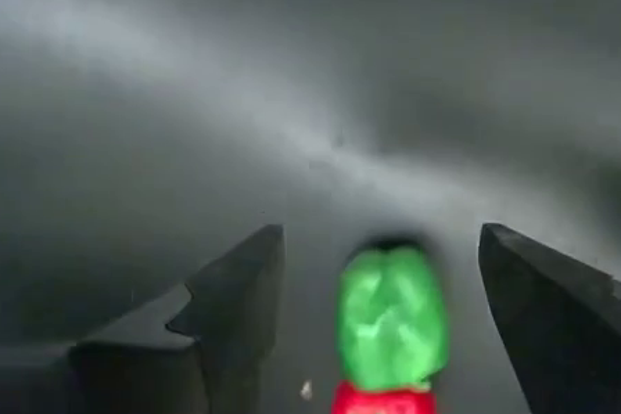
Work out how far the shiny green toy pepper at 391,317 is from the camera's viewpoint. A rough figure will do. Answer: 11 inches.
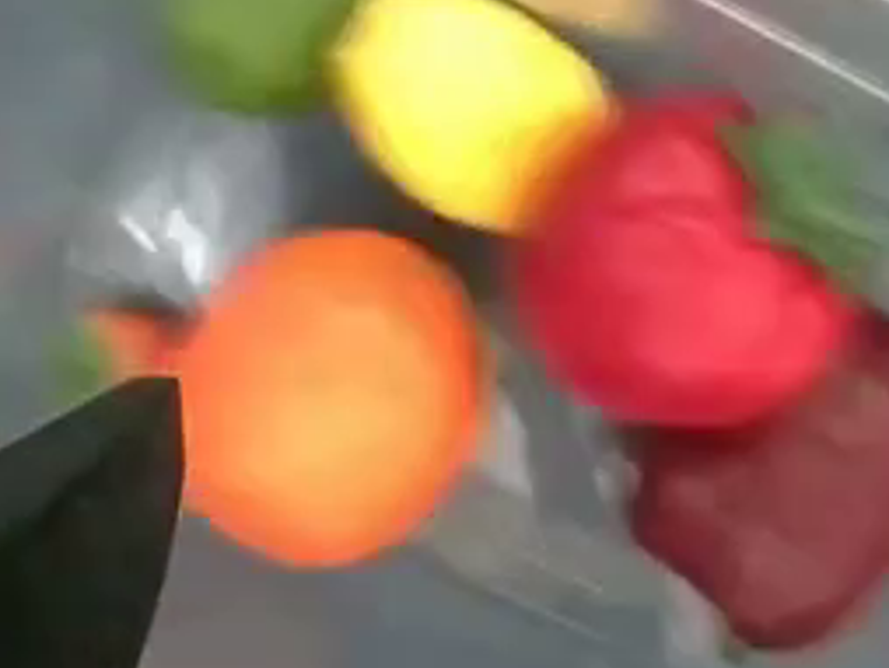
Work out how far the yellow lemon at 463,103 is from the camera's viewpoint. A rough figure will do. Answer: 10 inches.
